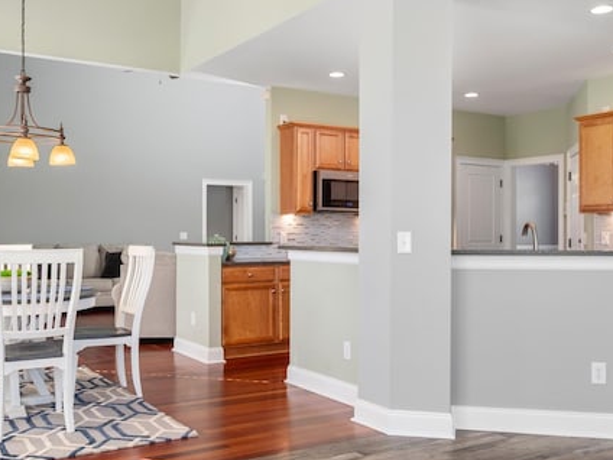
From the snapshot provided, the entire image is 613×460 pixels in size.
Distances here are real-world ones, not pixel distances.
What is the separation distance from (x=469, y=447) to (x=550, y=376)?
2.12ft

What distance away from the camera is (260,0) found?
5156 mm

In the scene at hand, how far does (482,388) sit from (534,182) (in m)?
7.87

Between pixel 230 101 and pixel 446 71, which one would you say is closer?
pixel 446 71

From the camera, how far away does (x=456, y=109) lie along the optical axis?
26.4 feet

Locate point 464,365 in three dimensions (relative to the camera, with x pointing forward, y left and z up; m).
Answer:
(3.76, -0.90, -0.77)

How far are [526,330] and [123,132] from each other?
822 centimetres

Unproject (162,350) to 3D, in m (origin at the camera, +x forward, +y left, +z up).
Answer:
(6.28, 1.37, -1.15)

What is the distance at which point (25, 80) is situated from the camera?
13.8 feet

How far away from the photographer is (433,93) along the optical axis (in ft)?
12.0

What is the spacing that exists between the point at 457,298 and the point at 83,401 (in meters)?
2.48

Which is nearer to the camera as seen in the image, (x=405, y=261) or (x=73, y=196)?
(x=405, y=261)

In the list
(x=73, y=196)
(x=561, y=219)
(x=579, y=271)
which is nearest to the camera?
(x=579, y=271)

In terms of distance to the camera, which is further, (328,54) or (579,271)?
(328,54)

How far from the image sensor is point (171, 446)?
3.43m

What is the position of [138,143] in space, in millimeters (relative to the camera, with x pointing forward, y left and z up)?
(10608, 2708, 1384)

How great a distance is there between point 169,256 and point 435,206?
3571 millimetres

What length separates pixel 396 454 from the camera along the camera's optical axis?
331cm

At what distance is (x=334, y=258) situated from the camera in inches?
176

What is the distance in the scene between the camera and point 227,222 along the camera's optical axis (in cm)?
1228

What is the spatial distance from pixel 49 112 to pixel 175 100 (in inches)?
80.1

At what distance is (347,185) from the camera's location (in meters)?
7.10

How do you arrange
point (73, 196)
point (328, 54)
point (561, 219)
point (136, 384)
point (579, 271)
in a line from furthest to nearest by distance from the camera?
point (73, 196)
point (561, 219)
point (328, 54)
point (136, 384)
point (579, 271)
